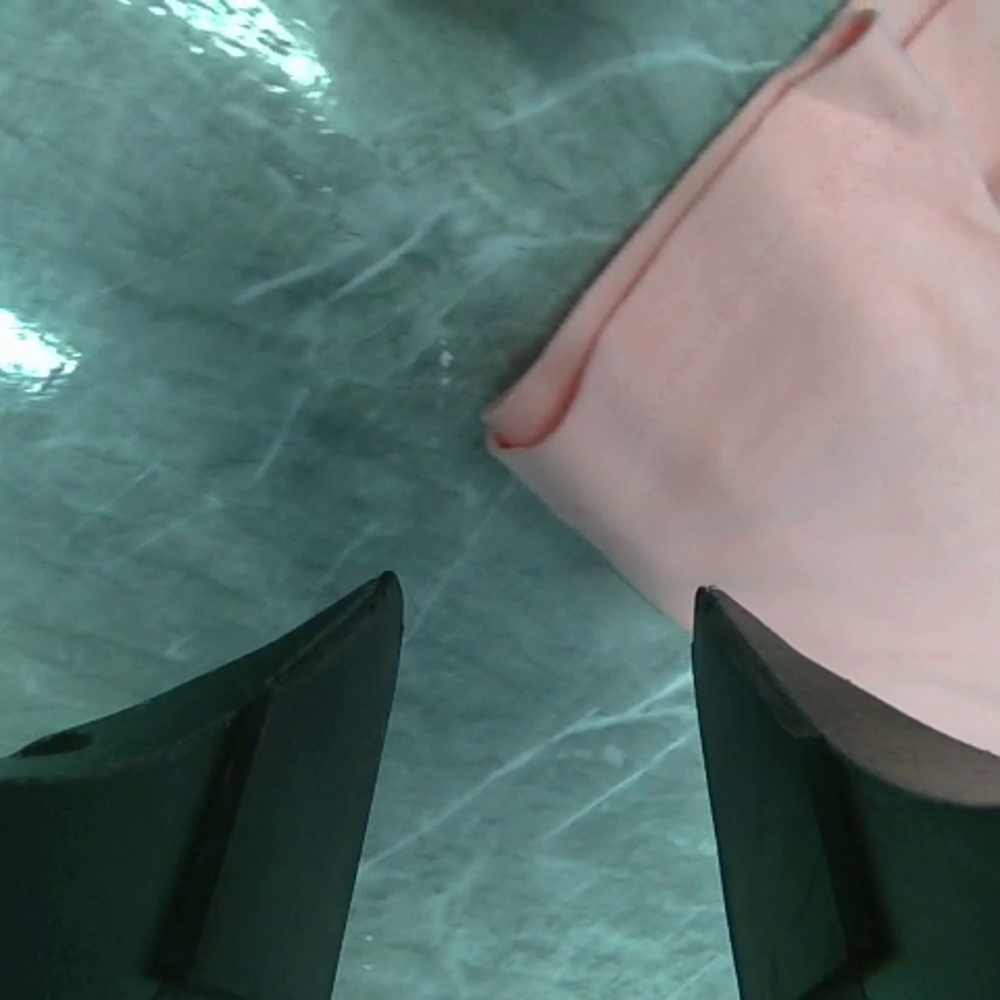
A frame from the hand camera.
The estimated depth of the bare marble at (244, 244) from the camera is 141 mm.
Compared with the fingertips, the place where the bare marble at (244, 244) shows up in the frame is higher.
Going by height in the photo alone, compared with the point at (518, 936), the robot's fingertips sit higher.
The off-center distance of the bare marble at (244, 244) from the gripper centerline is 53 mm to the left.
